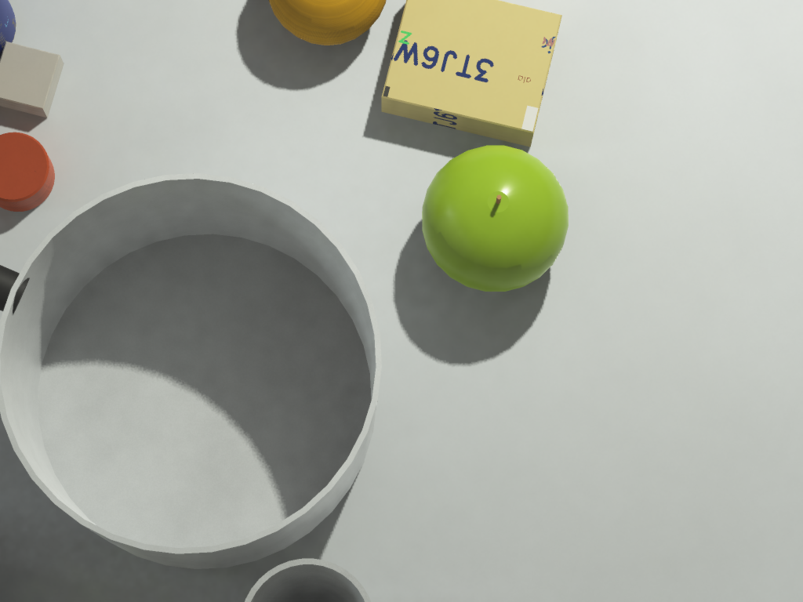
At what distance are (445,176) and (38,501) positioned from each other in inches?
11.46

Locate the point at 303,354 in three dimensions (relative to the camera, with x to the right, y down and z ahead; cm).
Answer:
(-5.6, 3.0, 130.1)

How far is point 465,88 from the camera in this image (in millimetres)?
1308

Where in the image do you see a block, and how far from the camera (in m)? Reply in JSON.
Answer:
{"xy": [28, 78], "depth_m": 1.320}

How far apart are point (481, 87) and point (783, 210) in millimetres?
188

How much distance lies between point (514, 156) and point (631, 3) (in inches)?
5.83

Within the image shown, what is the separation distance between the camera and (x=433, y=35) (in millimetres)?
1314

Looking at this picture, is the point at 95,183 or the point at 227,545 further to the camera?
the point at 95,183

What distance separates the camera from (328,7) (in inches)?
50.71

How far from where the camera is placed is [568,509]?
128.8 centimetres

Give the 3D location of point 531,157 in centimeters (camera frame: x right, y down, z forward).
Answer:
(7.2, -8.0, 127.2)

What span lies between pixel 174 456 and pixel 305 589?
11.5 cm

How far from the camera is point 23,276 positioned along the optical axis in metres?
1.196

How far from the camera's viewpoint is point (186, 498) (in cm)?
128.4

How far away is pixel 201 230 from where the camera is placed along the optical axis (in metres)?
1.308

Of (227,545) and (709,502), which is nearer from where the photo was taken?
(227,545)

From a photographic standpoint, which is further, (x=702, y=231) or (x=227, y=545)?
(x=702, y=231)

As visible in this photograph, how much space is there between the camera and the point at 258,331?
130.4 centimetres
